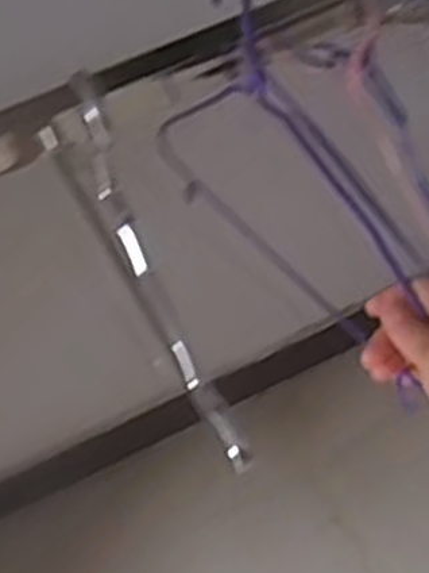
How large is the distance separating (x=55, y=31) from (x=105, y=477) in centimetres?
84.2

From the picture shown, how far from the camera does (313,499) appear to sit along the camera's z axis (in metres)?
1.51

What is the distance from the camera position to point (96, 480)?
1.57 m

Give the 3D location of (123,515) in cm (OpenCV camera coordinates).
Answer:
(-14.9, 37.4, 155.9)

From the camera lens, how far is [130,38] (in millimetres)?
932

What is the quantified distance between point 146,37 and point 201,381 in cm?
38.8

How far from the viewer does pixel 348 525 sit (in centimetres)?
148.8

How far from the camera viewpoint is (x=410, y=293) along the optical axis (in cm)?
58.0

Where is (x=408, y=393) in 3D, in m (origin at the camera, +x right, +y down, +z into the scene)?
(0.124, 0.069, 0.614)

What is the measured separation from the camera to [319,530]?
4.908 feet

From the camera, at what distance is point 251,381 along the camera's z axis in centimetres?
152.3

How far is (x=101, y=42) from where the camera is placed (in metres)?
0.94

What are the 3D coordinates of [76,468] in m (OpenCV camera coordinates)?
(-0.225, 0.296, 1.557)

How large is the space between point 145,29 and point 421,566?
916mm

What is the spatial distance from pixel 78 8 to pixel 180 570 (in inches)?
37.47

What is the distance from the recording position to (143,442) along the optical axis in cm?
151.7
